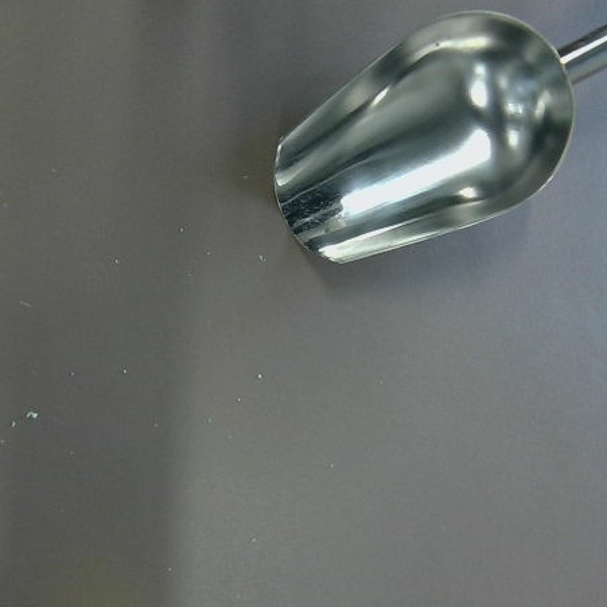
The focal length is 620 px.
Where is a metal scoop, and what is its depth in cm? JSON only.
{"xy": [435, 133], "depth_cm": 31.1}
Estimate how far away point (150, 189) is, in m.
0.328
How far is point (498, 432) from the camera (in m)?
0.340
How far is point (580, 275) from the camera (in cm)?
34.3
